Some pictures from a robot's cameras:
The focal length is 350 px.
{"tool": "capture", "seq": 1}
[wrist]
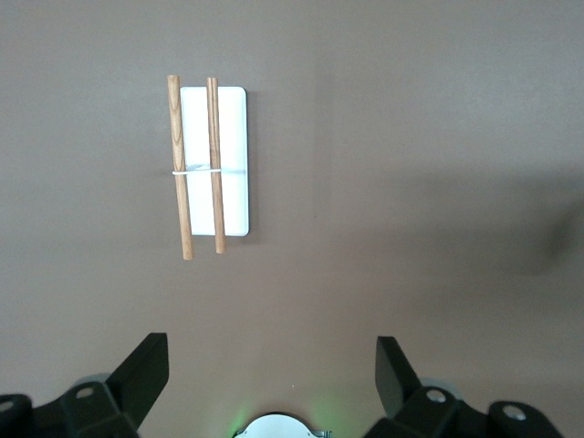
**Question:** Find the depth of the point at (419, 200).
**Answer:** about 58.1 cm

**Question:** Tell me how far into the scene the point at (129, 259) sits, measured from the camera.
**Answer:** about 63.4 cm

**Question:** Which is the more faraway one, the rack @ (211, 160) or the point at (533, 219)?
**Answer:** the point at (533, 219)

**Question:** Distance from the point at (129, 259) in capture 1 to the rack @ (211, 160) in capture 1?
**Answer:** about 28.2 cm

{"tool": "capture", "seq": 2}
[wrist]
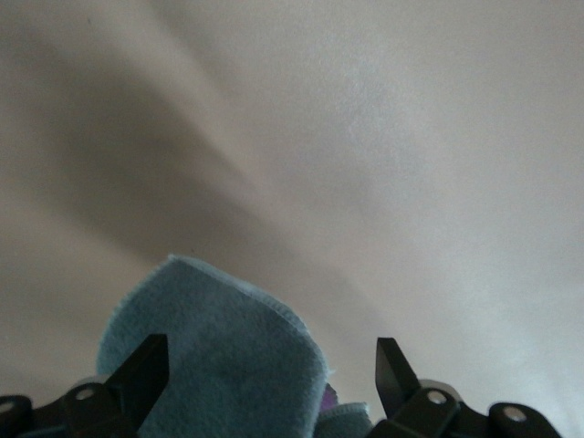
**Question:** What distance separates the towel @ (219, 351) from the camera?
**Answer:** about 17.2 cm

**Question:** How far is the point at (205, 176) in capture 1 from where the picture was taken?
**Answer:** about 58.6 cm

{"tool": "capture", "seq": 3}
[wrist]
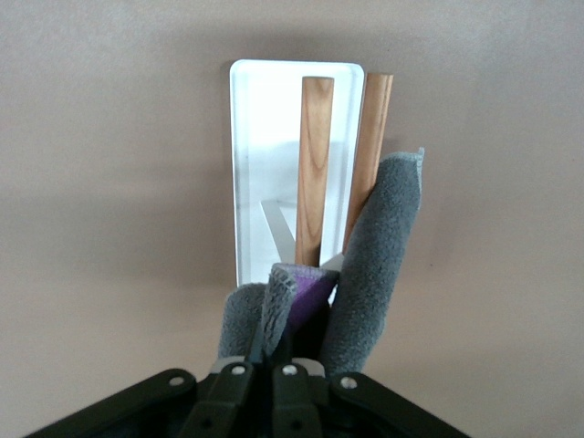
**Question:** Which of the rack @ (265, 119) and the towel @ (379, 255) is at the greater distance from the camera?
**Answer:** the rack

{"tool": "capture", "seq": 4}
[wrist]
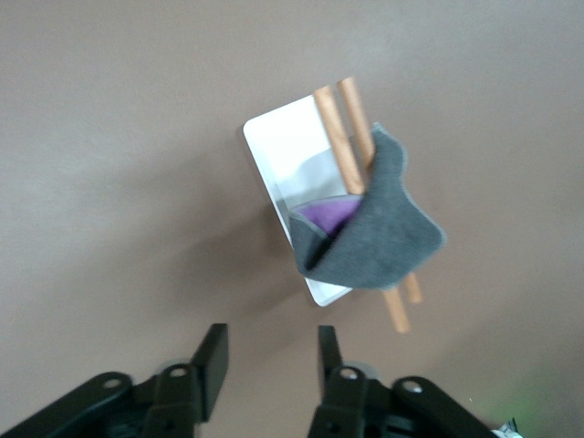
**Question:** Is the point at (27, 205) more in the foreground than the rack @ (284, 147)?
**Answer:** yep

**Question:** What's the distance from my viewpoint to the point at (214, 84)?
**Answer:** about 37.3 cm

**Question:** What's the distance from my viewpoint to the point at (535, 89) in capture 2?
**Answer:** about 27.3 cm

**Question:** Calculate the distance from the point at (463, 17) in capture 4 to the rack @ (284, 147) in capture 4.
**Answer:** about 31.9 cm

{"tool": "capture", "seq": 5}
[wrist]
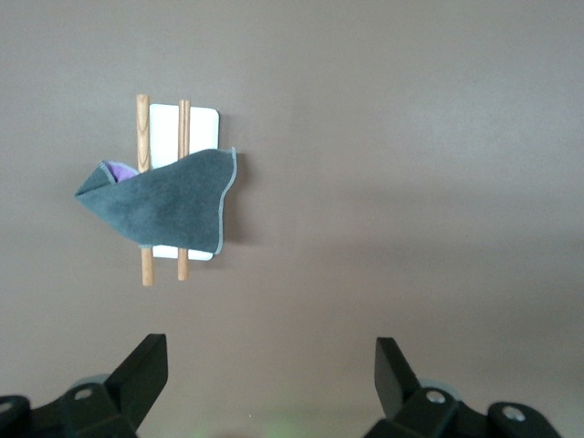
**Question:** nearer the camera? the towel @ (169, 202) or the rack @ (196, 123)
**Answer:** the towel

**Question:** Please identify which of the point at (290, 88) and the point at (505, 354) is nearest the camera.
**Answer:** the point at (290, 88)

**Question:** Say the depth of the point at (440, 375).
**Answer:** about 65.1 cm

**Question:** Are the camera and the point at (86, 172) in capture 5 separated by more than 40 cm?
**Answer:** yep

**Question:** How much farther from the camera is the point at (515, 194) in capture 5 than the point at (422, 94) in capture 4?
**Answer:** 11.4 cm

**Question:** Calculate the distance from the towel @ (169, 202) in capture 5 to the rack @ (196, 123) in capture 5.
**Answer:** about 15.8 cm

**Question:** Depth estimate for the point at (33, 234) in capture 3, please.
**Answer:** about 29.7 cm

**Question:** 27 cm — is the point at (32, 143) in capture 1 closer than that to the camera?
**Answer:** nope

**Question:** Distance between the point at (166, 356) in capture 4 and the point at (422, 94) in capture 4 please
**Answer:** about 45.6 cm

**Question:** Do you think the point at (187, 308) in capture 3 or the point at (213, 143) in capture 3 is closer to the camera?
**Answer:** the point at (213, 143) in capture 3

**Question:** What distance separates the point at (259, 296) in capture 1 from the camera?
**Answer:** about 63.7 cm

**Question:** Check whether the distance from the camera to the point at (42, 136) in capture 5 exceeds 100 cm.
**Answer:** nope

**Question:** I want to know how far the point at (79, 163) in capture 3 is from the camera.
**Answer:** about 27.9 cm

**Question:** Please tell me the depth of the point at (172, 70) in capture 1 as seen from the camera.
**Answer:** about 55.4 cm

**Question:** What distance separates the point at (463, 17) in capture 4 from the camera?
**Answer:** about 48.0 cm

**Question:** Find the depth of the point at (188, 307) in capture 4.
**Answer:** about 39.4 cm

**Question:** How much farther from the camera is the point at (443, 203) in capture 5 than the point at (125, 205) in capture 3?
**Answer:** 28.3 cm

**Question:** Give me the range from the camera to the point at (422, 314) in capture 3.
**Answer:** about 43.4 cm

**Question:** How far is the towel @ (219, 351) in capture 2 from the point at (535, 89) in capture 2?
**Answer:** about 29.6 cm

